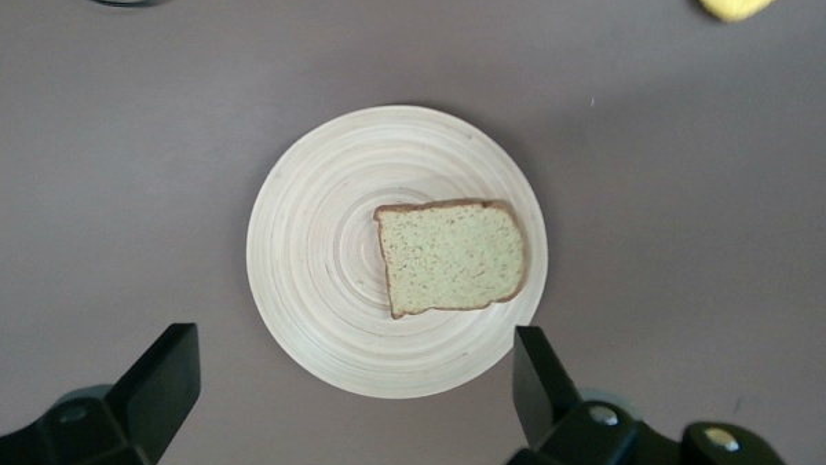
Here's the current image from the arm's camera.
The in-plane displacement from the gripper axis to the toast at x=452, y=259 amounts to 7.2 cm to the right and 7.4 cm down.
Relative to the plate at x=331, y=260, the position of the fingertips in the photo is lower.
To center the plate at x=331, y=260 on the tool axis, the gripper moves 5.2 cm to the left and 8.3 cm down.
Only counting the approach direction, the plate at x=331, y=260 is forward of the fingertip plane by 39.1 cm.
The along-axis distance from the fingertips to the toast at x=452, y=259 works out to 36.8 cm.
